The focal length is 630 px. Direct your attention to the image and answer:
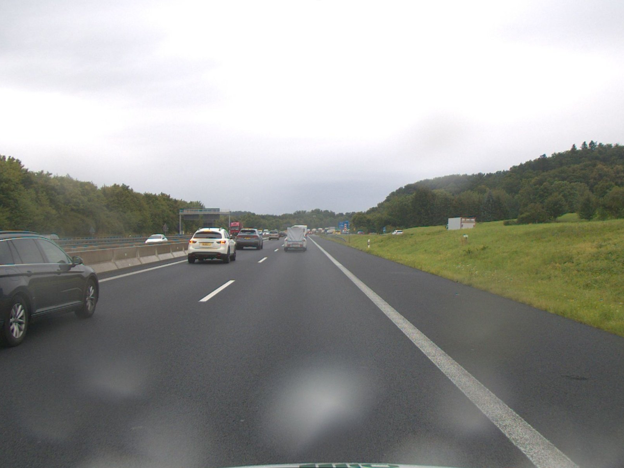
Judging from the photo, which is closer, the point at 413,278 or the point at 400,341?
the point at 400,341

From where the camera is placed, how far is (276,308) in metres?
12.5

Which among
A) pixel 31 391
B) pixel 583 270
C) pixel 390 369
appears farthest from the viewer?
pixel 583 270

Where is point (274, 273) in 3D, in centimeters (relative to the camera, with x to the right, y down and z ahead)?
(-135, 137, 2254)

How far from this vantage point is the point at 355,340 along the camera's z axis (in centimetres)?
881

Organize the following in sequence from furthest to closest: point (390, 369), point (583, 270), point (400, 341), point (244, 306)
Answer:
point (583, 270)
point (244, 306)
point (400, 341)
point (390, 369)

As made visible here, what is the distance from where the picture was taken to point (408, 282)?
62.2 ft

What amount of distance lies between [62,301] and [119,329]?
1.01 metres

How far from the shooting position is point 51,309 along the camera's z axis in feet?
30.1

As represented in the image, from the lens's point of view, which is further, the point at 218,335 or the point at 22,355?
the point at 218,335

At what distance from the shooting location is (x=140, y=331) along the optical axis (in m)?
9.68

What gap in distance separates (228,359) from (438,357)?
2.53m

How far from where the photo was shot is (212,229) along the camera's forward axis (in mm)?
29807

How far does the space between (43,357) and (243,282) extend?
36.2ft

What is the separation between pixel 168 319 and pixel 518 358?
5.79m

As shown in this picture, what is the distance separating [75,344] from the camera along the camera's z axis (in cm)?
836

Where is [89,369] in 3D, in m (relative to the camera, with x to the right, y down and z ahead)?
(-2.46, 1.42, 6.98)

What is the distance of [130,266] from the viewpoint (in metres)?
25.5

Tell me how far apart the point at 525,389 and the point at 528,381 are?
0.56 metres

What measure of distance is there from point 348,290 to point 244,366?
9.40 m

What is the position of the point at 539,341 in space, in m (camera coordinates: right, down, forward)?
(3.19, 1.44, 8.79)

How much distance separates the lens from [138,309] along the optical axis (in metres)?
12.0

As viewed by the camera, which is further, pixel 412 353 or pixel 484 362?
pixel 412 353
